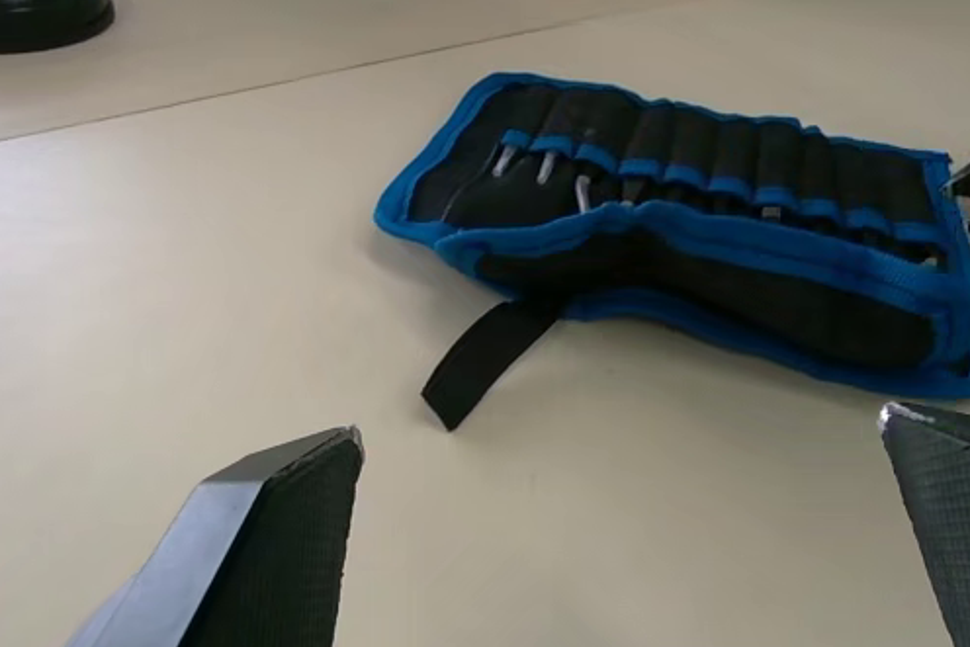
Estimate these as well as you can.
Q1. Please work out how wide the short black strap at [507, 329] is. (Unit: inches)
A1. roughly 0.6 in

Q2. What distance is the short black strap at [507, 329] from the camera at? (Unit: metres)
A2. It's 0.229 m away.

